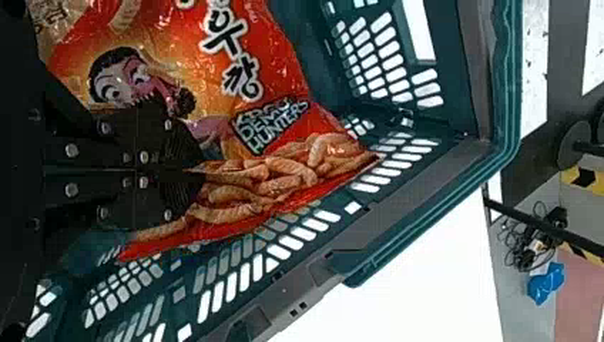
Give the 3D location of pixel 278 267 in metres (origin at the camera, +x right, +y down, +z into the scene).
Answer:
(-0.013, 0.055, 0.174)

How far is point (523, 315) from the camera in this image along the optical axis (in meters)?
2.52

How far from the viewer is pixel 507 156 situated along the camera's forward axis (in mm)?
170

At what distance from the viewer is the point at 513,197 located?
1.89 meters

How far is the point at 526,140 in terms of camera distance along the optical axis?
1754mm

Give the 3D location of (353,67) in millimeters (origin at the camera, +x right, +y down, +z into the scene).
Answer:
(44, -87, 264)

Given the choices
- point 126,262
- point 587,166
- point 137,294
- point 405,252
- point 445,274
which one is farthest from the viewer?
point 587,166

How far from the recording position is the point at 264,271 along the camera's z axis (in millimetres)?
177

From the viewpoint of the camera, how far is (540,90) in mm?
1666

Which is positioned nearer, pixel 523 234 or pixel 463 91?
pixel 463 91

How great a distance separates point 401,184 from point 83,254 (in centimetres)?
24.8

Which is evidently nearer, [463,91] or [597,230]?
[463,91]

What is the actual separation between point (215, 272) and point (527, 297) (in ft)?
10.04

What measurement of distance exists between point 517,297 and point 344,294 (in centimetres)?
267.3

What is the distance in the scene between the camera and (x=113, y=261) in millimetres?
253

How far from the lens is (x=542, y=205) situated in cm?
205.7

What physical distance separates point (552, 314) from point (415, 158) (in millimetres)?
3612
